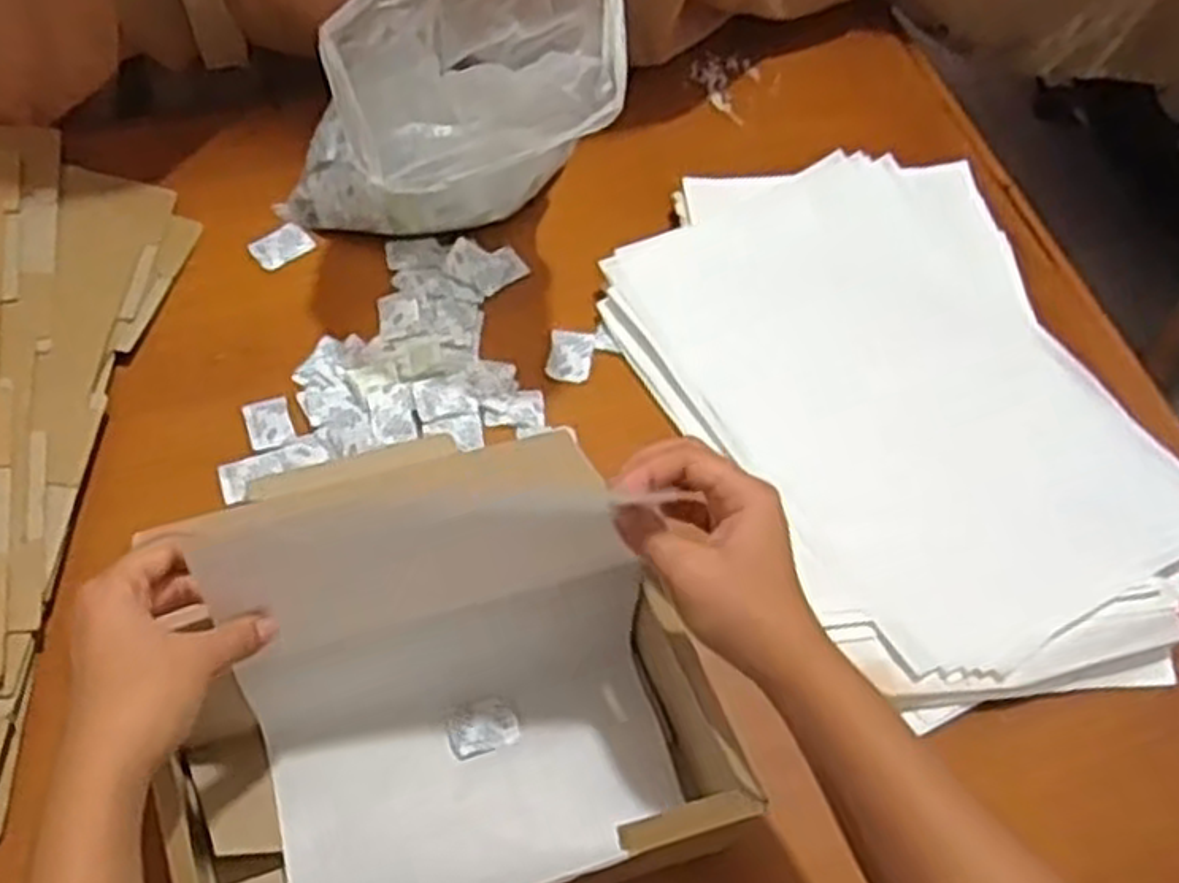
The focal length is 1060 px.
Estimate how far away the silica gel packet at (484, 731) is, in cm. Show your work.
Opposite edges: (446, 740), (518, 717)
True size ≈ 4.2 cm
Apparent size = √((518 − 446)² + (740 − 717)²) = 76 px
Depth = focal length × true size / apparent size = 1060 × 4.2 / 76 = 58.6 cm
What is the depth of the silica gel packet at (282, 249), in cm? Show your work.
Opposite edges: (256, 263), (310, 233)
True size ≈ 4.5 cm
Apparent size = √((310 − 256)² + (263 − 233)²) = 62 px
Depth = focal length × true size / apparent size = 1060 × 4.5 / 62 = 76.9 cm
